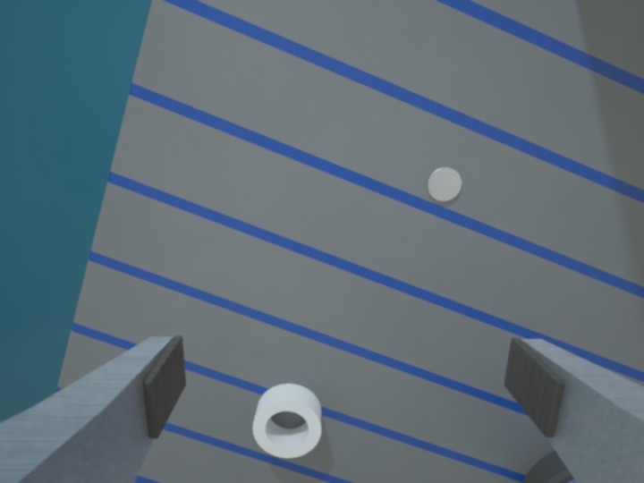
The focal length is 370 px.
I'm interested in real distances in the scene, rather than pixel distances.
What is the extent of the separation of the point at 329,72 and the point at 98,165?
108.7cm

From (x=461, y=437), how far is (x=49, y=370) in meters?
1.435

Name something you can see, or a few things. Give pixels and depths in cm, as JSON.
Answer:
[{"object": "coin", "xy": [444, 183], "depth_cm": 24.6}]

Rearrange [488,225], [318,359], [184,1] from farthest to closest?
[318,359] > [488,225] > [184,1]

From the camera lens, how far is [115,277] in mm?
265

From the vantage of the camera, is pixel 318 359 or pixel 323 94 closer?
pixel 323 94

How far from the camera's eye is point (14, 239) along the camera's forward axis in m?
1.147

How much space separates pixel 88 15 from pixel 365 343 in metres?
1.179

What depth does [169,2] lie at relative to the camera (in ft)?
0.729

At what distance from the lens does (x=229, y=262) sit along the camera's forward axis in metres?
0.262

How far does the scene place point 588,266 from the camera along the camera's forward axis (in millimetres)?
262

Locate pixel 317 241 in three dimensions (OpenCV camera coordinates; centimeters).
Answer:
(-0.3, 0.0, 25.8)

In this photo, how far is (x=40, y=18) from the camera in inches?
39.22

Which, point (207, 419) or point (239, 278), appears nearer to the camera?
point (239, 278)

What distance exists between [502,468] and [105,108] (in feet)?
3.936

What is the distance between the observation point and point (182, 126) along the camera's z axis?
24.0 centimetres

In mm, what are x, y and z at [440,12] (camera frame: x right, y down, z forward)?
(70, -136, 223)

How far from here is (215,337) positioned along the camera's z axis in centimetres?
27.7
